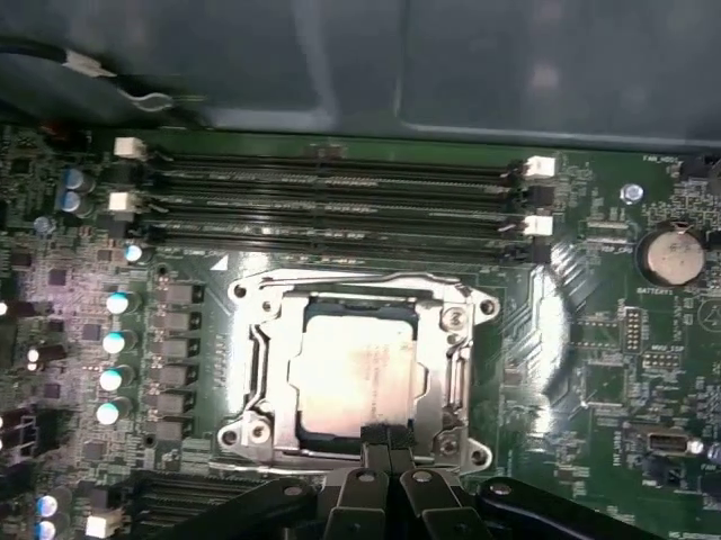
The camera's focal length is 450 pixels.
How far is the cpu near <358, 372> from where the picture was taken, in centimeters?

16.4

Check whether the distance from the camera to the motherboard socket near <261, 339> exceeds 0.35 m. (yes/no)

no

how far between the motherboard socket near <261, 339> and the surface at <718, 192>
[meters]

0.183

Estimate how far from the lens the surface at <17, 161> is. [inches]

7.1

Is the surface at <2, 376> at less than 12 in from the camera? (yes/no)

yes

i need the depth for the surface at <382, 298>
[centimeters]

16.8

